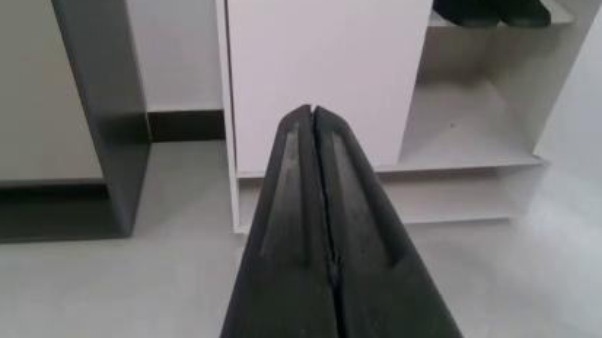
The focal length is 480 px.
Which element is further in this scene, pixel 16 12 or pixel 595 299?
pixel 595 299

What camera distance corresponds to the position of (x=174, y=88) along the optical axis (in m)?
0.846

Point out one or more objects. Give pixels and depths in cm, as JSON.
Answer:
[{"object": "closed door", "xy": [328, 6], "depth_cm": 51.0}]

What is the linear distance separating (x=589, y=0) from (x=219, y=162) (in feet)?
1.949

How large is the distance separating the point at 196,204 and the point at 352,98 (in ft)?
1.101

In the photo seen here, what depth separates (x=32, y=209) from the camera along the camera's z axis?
2.352 ft

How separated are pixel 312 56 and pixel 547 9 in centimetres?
31.1

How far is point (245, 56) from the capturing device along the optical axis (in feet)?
1.755

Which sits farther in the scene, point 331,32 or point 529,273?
point 529,273

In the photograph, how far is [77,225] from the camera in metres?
0.711

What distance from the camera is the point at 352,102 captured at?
0.602 metres

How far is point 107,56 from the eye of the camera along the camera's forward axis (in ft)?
2.041

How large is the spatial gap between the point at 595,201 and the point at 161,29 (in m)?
0.776

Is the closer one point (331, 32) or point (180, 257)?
point (331, 32)

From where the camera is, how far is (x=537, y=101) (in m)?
0.710

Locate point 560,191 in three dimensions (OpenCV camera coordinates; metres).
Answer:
(0.436, 0.037, 0.844)

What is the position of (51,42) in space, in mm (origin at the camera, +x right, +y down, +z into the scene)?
(-269, -135, 496)

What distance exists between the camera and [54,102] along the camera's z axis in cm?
54.6
